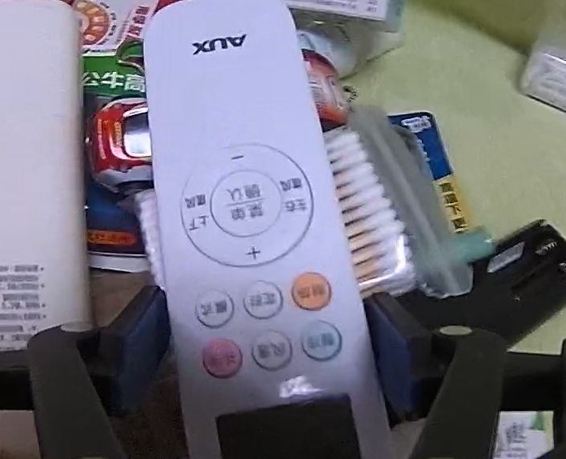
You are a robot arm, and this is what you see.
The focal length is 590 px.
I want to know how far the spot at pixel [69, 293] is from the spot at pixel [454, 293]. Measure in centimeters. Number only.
11.3
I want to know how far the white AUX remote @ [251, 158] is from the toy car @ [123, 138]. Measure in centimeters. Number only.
5.3
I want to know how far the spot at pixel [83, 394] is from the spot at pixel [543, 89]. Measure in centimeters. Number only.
31.5
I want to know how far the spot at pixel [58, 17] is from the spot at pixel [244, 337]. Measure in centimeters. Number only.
13.7
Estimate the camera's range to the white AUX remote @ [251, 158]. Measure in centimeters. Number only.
14.2
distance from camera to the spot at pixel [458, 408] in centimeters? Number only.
7.6
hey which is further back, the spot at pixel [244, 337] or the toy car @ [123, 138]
toy car @ [123, 138]
